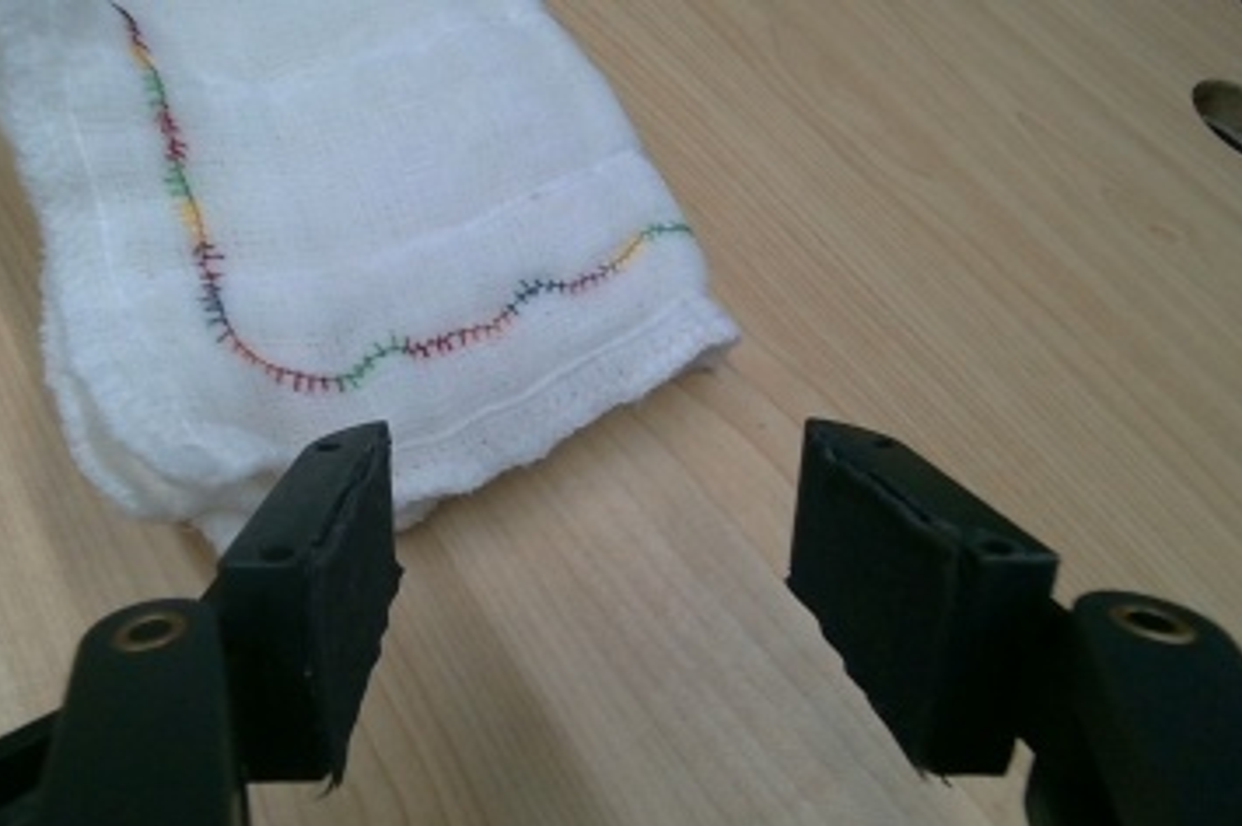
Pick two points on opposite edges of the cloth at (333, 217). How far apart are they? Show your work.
Actual size: about 13.3 cm
Edges: (41, 299), (635, 134)
Size in pixels = sqrt((635 - 41)^2 + (299 - 134)^2) = 616 px
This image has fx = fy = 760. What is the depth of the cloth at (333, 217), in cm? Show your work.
Depth = focal length * actual size / size in pixels = 760 * 13.3 / 616 = 16.4 cm
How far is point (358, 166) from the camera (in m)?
0.164
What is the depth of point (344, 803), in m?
0.131
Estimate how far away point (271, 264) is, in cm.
15.2
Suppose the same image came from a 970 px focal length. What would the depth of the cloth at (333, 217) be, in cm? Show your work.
Depth = focal length * actual size / size in pixels = 970 * 13.3 / 616 = 20.9 cm
